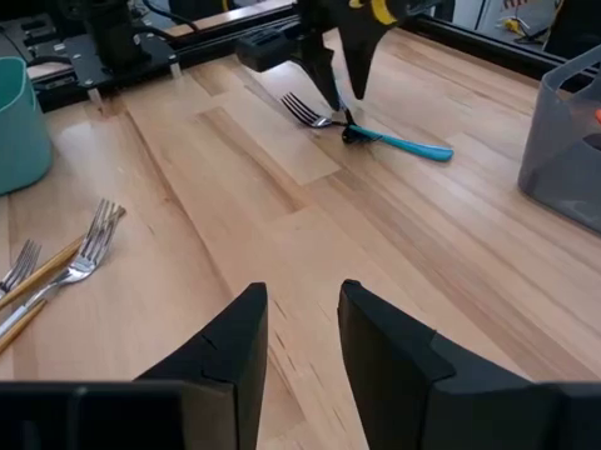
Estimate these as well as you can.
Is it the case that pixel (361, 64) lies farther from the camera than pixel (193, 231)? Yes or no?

Yes

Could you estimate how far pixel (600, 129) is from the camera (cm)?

34.1

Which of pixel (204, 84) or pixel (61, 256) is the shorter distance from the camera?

pixel (61, 256)

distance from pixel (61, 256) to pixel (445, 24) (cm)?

51.9

